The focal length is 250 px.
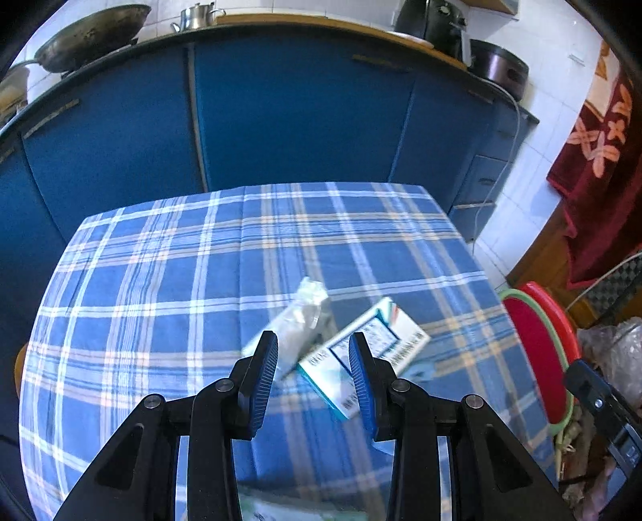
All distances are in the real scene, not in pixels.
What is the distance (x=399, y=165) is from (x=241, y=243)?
0.533m

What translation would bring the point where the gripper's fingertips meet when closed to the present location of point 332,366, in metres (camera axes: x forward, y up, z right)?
(0.022, -0.025, 0.011)

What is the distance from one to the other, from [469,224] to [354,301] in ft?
3.560

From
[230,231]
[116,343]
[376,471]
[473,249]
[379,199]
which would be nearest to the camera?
[376,471]

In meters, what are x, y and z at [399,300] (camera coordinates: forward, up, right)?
(0.215, -0.024, 0.075)

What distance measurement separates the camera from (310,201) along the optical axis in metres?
0.294

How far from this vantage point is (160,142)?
1.098ft

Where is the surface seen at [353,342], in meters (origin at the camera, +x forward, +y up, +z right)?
(0.111, -0.032, 0.017)

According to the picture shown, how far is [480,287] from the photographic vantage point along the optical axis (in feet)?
0.758

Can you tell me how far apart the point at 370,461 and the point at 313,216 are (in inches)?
9.65

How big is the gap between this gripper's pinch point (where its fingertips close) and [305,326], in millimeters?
29

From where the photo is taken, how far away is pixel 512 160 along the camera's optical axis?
2.525ft

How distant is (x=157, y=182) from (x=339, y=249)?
39.2cm

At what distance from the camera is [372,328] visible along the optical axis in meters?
0.174

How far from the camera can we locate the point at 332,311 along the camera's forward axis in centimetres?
20.2

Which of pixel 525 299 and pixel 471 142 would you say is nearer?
pixel 525 299

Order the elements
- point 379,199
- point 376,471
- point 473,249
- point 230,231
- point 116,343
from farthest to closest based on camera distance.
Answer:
point 473,249
point 379,199
point 230,231
point 116,343
point 376,471

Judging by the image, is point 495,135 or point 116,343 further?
point 495,135

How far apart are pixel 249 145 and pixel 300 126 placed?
10.7 cm

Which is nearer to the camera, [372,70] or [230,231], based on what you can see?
[230,231]

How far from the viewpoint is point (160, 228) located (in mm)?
249

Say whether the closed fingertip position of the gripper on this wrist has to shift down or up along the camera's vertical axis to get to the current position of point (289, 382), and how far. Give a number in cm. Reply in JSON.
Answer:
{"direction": "down", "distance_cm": 4.1}

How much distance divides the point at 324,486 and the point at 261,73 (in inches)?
20.83

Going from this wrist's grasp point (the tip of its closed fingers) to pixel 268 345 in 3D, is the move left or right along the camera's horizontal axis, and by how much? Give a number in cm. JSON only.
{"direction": "left", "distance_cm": 2.1}

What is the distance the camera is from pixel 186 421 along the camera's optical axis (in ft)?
0.206

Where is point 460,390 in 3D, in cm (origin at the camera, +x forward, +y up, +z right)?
(16.2, -9.5, 11.9)

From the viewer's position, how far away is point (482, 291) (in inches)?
8.95
